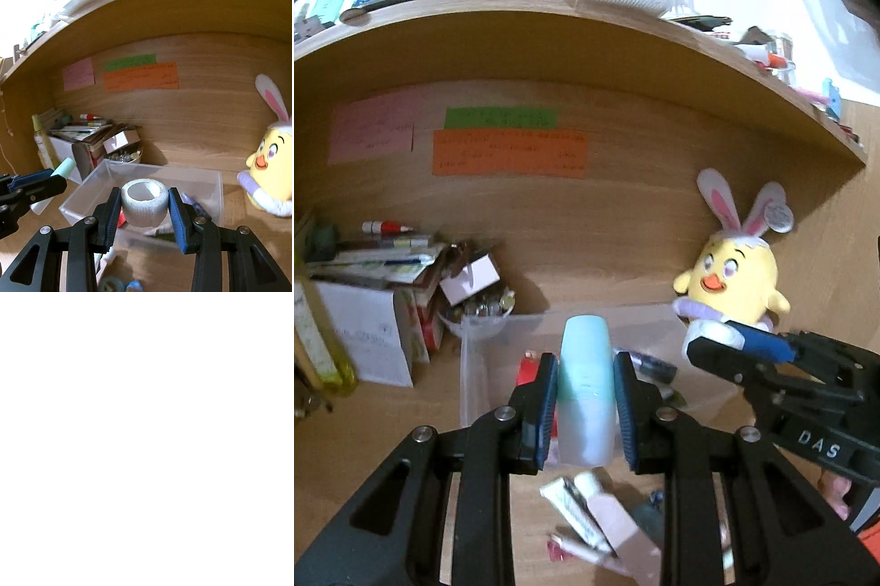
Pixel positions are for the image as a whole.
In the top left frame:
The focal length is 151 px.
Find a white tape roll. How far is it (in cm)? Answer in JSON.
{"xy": [144, 203], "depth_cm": 10.2}
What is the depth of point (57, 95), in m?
0.470
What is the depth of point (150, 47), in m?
0.284
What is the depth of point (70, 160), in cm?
14.5
